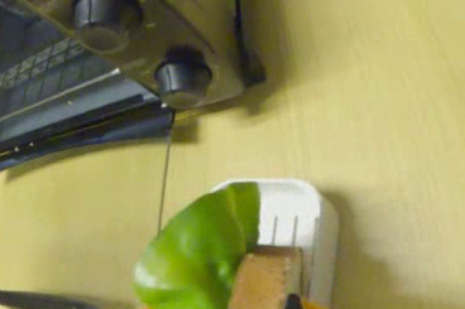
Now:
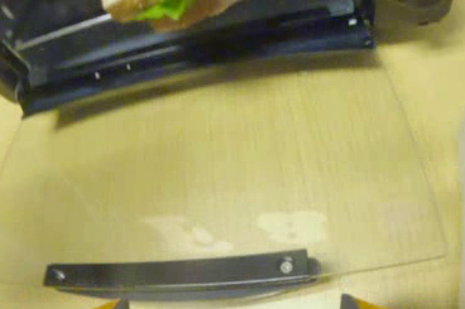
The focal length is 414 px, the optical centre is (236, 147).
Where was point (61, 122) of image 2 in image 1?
[10, 180]
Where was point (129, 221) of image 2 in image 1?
[43, 257]
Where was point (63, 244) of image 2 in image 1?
[13, 269]
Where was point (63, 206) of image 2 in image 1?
[13, 242]
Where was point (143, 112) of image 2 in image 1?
[53, 174]
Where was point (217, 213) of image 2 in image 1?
[84, 257]
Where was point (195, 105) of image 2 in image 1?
[80, 170]
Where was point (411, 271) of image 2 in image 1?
out of view
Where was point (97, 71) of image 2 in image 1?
[16, 147]
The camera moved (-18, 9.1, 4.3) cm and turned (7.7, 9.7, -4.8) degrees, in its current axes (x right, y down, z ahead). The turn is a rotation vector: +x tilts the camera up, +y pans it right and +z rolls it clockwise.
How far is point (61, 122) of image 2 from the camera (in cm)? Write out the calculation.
In image 1: (10, 180)
Lens distortion: too large to triangulate
Depth by eye ≈ 31.9 cm
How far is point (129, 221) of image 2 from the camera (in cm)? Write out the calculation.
In image 1: (43, 257)
Lens distortion: too large to triangulate
Depth by eye ≈ 25.2 cm
